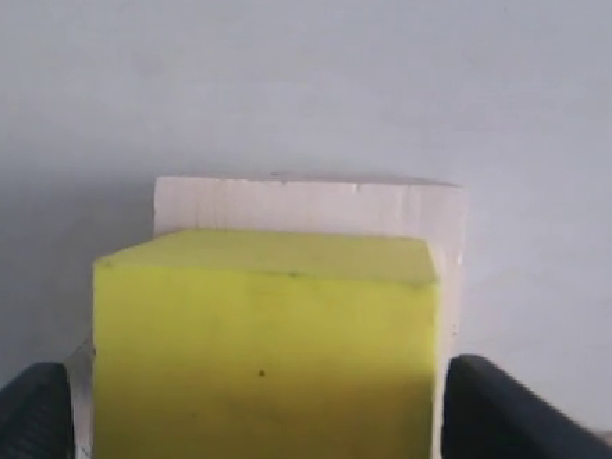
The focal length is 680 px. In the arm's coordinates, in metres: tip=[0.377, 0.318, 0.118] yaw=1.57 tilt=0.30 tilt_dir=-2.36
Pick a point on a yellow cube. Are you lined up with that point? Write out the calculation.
Yellow cube: pixel (266, 367)
Spot straight below the gripper: (258, 411)
Gap right in the image ≈ 0.001 m
Gap up in the image ≈ 0.009 m
Image right, in the arm's axes = (cos(yaw), sin(yaw)) = (cos(1.57), sin(1.57)) = (0.001, 1.000)
Image up, in the arm's axes = (-sin(yaw), cos(yaw)) = (-1.000, 0.001)
Move = gap right * image right + gap up * image up = 0.001 * (0.001, 1.000) + 0.009 * (-1.000, 0.001) = (-0.009, 0.001) m
Target = tip + move = (0.377, 0.318) + (-0.009, 0.001) = (0.368, 0.319) m
Length of the move = sqrt((-0.009)^2 + 0.001^2) = 0.009 m
Lined up (within 0.02 m)? 0.009 < 0.02, so yes
